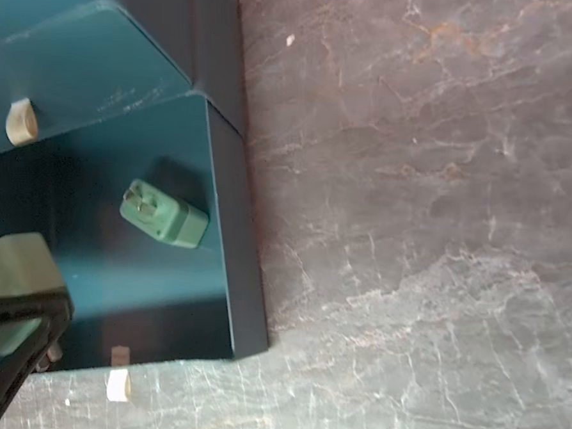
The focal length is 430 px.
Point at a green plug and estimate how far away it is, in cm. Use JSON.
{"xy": [169, 221], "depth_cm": 26.4}
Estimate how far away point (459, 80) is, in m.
0.254
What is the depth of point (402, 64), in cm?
27.0
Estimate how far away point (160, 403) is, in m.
0.300
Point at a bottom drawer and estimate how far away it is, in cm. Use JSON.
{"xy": [165, 301], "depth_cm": 30.9}
